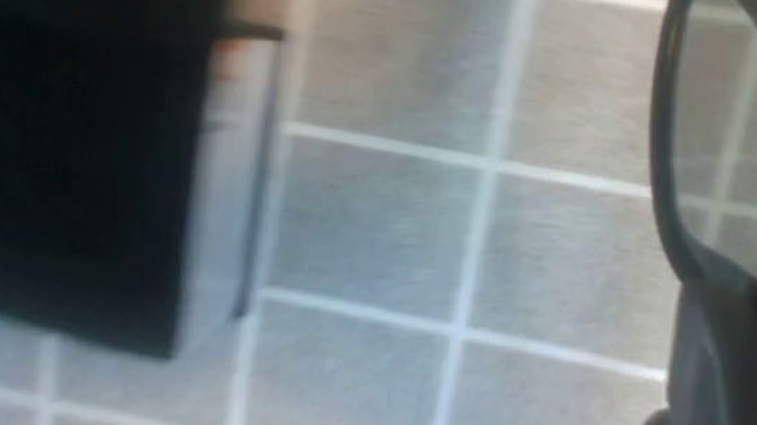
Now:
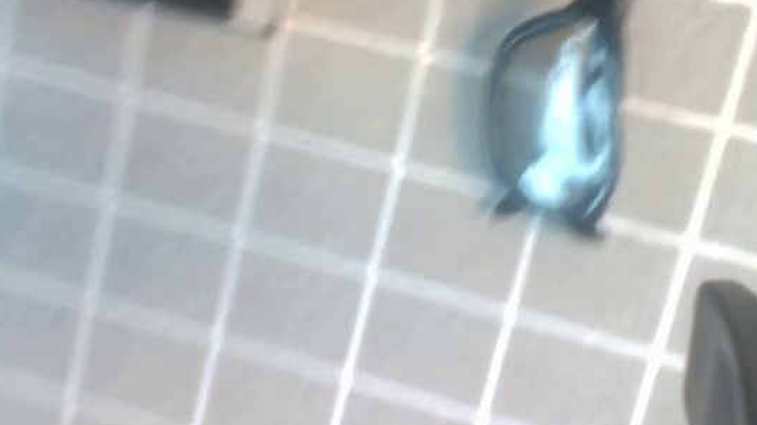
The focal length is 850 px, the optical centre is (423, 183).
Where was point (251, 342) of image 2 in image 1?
out of view
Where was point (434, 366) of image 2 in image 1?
out of view
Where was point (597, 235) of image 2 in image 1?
out of view
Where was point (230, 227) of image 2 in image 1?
out of view
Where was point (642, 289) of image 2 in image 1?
out of view
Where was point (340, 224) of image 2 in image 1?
out of view
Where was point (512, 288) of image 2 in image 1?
out of view
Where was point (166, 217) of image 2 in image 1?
out of view
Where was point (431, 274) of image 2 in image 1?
out of view
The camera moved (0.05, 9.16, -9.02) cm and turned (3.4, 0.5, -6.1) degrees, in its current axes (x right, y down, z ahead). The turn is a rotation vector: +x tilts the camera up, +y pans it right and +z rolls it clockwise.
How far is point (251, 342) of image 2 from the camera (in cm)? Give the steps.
In image 1: out of view, so can't triangulate
Depth by eye ≈ 29.9 cm
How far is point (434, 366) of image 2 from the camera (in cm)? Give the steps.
In image 1: out of view, so can't triangulate
Depth by eye ≈ 28.9 cm
